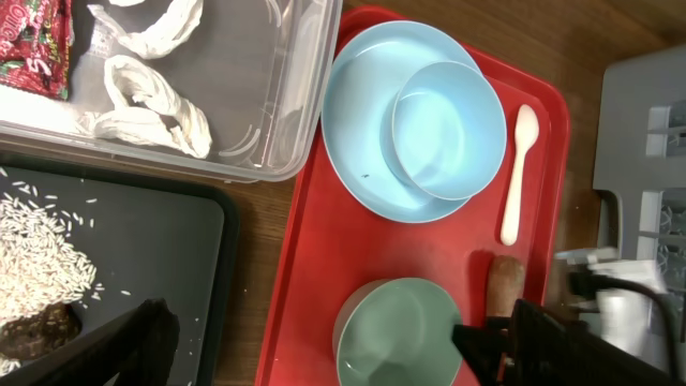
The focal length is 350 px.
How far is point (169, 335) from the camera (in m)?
0.09
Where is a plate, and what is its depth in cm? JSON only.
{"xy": [393, 48], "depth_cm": 32.7}
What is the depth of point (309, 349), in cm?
30.5
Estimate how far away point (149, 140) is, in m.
0.24
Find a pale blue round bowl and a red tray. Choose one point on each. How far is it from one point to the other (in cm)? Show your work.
Pale blue round bowl: at (444, 135), depth ≈ 34.9 cm
Red tray: at (348, 248), depth ≈ 31.8 cm
Difference in the image plane ≈ 14.5 cm
Depth difference = 34.9 − 31.8 = 3.1 cm
Straight-line distance = √(difference in the image plane² + depth difference²) = √(14.5² + 3.1²) = 14.8 cm
